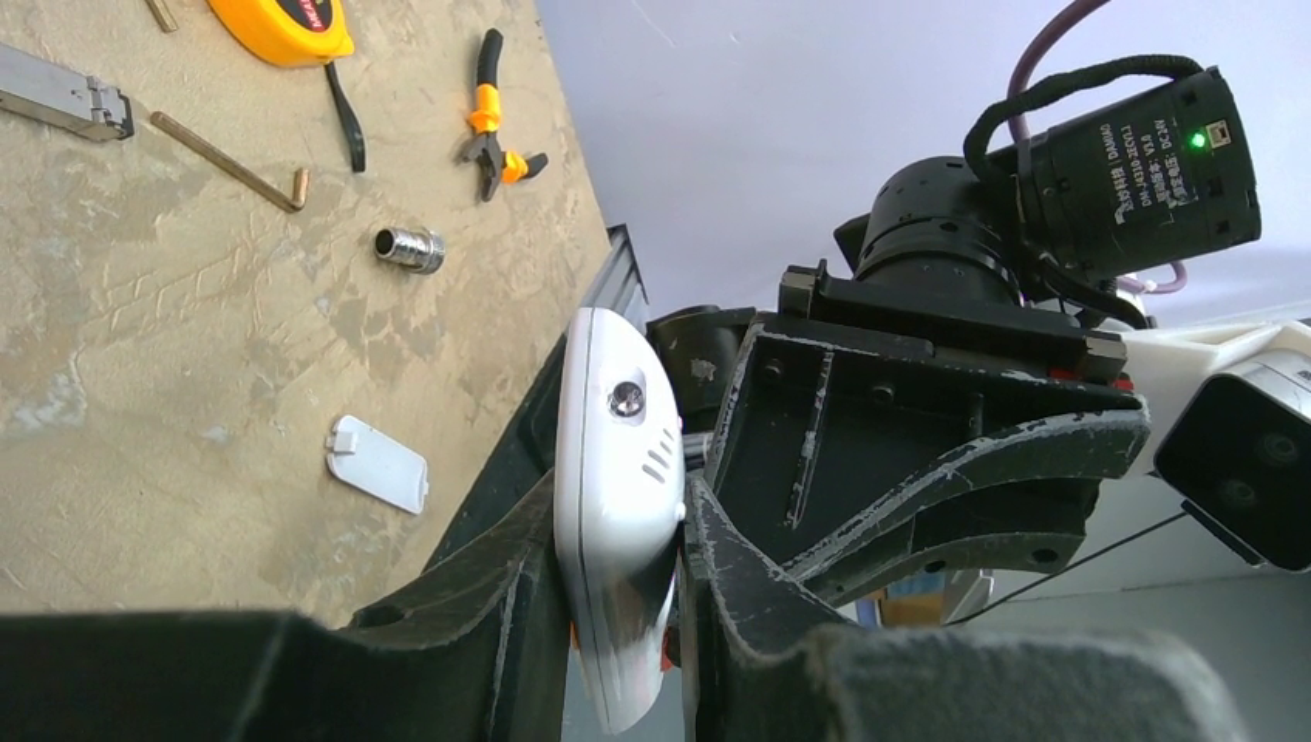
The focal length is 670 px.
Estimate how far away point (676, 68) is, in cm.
66.5
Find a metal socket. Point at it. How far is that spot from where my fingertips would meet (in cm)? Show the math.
Where the fingertips would meet: pixel (629, 486), depth ≈ 14.8 cm
Metal socket: pixel (407, 248), depth ≈ 31.3 cm
Forward = object depth - fingertip depth = 31.3 - 14.8 = 16.5 cm
Right of the fingertips ≈ -11.4 cm
Down from the fingertips ≈ -8.5 cm
Distance = sqrt(forward^2 + right^2 + down^2) = sqrt(16.5^2 + (-11.4)^2 + (-8.5)^2) = 21.8 cm
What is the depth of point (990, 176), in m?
0.237
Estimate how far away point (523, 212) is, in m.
0.496
